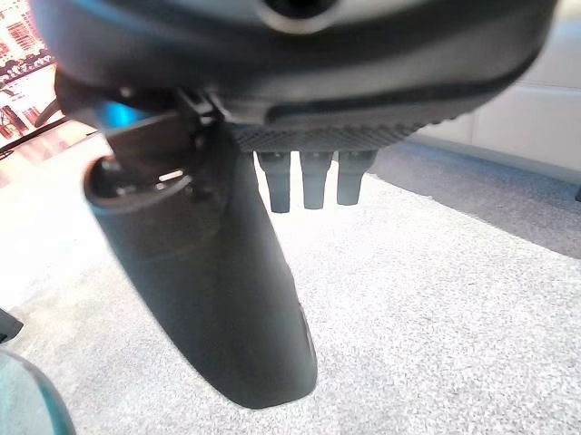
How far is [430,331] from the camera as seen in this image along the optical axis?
0.407m

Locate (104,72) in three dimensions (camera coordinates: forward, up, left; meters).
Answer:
(0.047, 0.026, 0.032)

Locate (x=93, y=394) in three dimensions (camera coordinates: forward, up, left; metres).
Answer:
(0.524, -0.330, 0.384)

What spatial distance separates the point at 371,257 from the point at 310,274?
0.127 m

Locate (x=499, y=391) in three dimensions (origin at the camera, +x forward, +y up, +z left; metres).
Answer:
(0.328, -0.203, -0.254)

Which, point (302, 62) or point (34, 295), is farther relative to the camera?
point (34, 295)

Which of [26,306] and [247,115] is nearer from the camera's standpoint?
[247,115]

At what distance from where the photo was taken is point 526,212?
510mm

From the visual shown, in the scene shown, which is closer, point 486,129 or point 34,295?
point 486,129

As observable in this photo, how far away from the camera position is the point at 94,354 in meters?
0.600

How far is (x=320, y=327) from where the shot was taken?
47.0cm

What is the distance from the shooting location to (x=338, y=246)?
1.959ft

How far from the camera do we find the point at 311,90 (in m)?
0.048

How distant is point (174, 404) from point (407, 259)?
486mm

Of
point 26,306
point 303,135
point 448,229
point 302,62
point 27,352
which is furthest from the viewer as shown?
point 26,306

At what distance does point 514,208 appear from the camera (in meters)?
0.524

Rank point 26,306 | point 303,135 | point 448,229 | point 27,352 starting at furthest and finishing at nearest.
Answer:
1. point 26,306
2. point 27,352
3. point 448,229
4. point 303,135

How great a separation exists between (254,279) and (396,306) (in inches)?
17.69

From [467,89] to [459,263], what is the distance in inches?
19.97

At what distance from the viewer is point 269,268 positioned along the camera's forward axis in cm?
6.5

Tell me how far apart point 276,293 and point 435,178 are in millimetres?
717

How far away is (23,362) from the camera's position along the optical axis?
0.182m

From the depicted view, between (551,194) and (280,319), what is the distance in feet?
2.265
